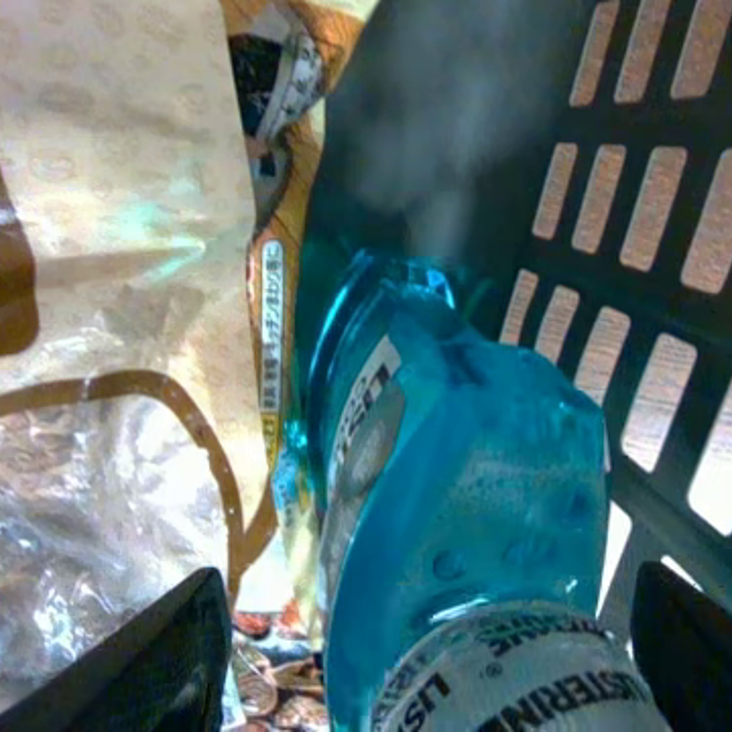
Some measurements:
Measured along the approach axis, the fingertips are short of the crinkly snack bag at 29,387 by 5.0 cm.
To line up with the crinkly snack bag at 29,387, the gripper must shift left.
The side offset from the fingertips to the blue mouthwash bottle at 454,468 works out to 0.4 cm to the right.
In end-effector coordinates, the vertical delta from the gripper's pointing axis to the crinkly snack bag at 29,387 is 0.9 cm up.
